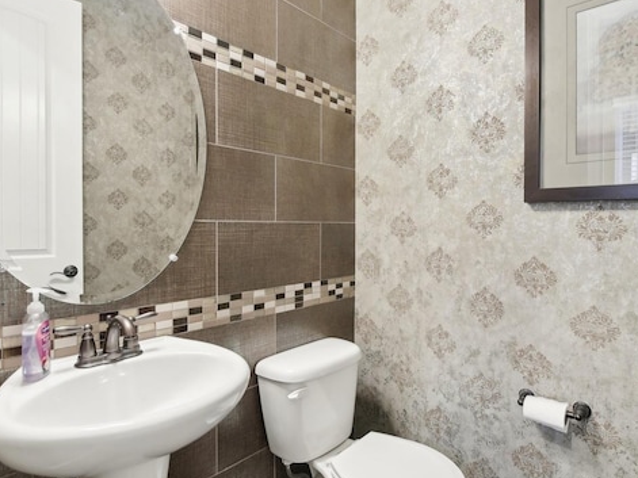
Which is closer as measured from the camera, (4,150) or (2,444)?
(2,444)

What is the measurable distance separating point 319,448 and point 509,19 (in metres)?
1.64

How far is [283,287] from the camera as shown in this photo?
5.01ft

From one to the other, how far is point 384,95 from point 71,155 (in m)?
1.22

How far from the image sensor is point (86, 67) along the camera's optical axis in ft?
3.45

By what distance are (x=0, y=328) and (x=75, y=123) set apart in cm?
52

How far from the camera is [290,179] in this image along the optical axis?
154 cm

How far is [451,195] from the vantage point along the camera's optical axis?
1510 mm

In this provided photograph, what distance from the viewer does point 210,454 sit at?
4.25 ft

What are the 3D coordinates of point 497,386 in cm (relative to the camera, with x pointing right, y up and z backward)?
(64, -53, -142)

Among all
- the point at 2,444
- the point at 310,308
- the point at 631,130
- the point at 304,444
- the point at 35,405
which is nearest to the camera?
the point at 2,444

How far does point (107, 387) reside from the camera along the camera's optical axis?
964 millimetres

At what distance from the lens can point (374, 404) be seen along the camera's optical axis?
179 centimetres

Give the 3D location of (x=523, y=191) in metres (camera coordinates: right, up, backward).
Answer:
(0.70, 0.16, -1.33)

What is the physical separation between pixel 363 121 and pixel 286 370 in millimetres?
1122

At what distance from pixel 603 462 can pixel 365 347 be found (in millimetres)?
919

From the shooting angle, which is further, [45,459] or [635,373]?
[635,373]

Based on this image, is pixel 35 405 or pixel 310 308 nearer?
pixel 35 405

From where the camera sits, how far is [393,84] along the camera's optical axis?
1.69m

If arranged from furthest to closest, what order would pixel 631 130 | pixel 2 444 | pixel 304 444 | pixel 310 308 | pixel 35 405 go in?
1. pixel 310 308
2. pixel 304 444
3. pixel 631 130
4. pixel 35 405
5. pixel 2 444

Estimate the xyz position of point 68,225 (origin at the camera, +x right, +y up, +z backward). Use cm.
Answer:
(-63, 4, -103)

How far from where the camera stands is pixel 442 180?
1536mm

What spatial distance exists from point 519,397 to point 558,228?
0.58 m
